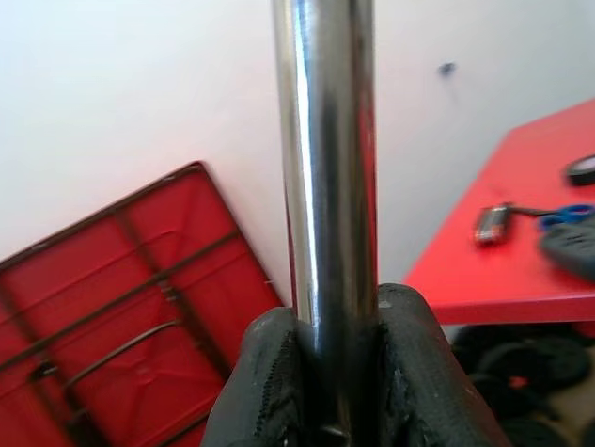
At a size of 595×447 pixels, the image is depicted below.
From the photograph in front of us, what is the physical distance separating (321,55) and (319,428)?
0.070m

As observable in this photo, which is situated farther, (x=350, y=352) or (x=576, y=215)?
(x=576, y=215)

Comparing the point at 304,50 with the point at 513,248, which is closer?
the point at 304,50

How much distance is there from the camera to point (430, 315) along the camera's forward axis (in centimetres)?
8.3

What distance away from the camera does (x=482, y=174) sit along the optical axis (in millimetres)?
828

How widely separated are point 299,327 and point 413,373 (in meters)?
0.024

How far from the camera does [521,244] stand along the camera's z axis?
48.9 cm

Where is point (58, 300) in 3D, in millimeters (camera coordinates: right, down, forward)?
(-613, 198, 979)

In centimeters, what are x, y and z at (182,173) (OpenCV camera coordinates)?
(-31.3, -13.6, 104.1)

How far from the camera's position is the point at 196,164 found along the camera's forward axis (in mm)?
1052

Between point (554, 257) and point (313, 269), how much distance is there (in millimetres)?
401

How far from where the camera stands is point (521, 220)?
21.50 inches

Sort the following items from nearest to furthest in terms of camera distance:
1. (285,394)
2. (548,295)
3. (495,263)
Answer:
(285,394) < (548,295) < (495,263)

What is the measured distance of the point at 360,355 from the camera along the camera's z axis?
0.243ft

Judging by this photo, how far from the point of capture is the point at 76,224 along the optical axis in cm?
98.9

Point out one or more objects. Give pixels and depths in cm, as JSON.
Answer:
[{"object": "pole", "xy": [324, 167], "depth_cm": 7.0}]

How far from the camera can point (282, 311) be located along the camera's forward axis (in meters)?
0.083
